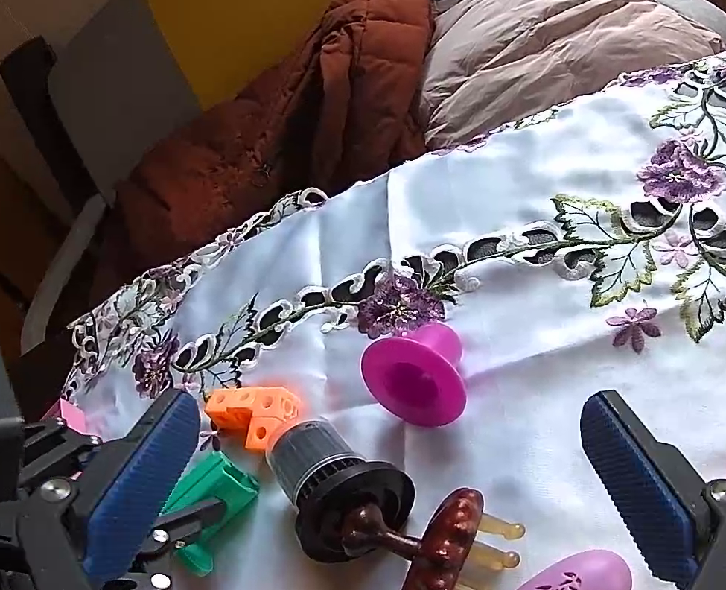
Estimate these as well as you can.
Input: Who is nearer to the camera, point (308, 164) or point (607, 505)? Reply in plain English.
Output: Closer: point (607, 505)
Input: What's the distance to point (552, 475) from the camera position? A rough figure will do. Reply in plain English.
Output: Estimated at 18 cm.
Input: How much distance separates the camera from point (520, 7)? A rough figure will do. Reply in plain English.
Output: I'd say 44 cm.
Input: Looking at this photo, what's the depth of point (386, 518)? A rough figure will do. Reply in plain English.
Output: That's 18 cm.
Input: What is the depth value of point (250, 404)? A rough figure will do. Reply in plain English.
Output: It's roughly 27 cm from the lens.
